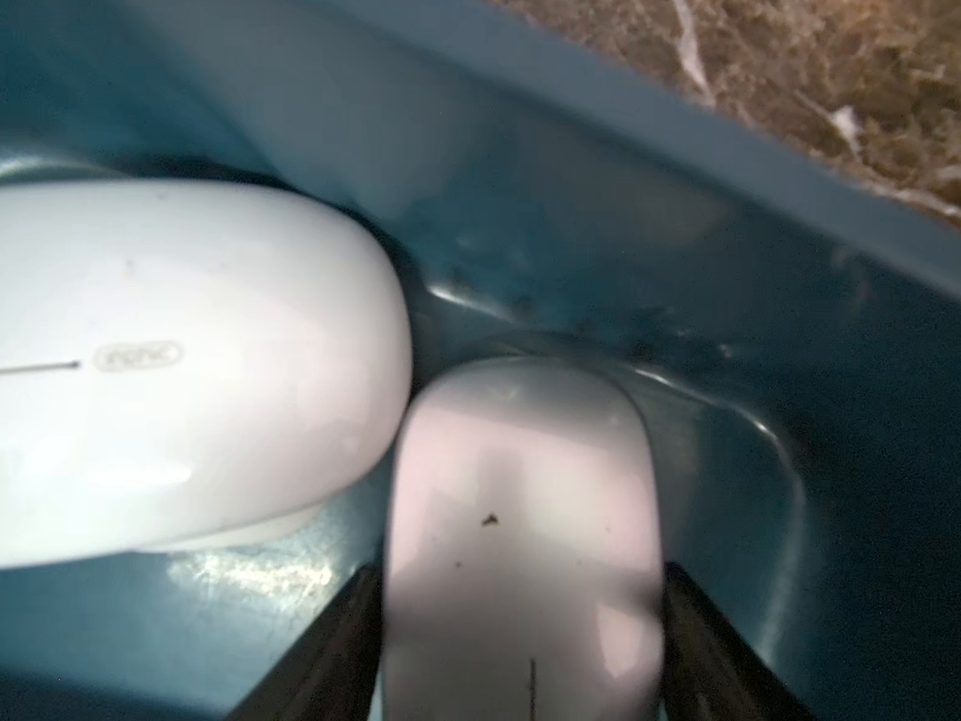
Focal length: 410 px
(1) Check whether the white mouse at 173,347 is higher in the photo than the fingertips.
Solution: Yes.
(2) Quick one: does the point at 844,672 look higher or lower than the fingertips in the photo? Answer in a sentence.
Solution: The point at 844,672 is lower in the photo.
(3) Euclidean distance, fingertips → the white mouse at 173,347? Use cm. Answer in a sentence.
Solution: The Euclidean distance from the gripper fingertips to the white mouse at 173,347 is 8.1 cm.
